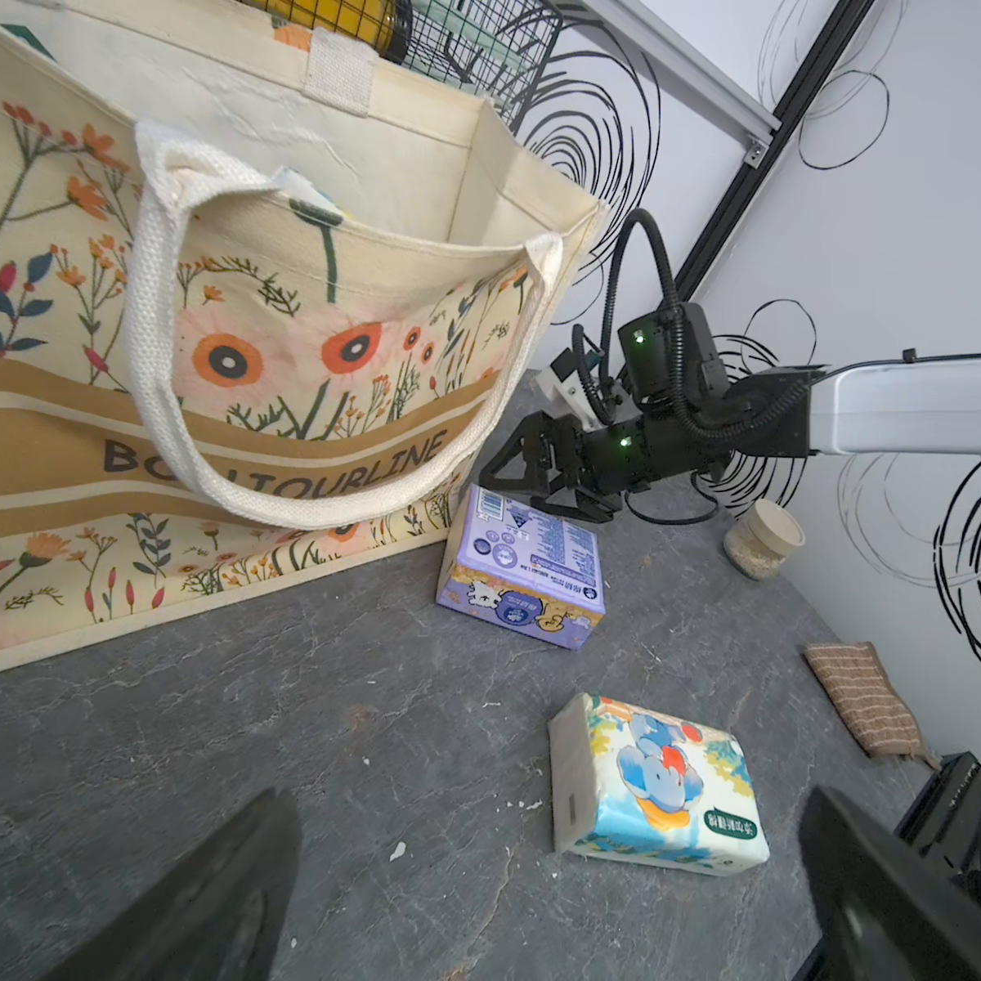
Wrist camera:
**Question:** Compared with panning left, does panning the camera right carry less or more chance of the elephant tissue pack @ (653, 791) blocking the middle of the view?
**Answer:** more

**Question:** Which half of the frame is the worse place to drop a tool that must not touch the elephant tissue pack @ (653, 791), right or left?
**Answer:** right

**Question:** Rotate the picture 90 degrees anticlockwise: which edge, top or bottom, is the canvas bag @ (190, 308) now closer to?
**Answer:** bottom

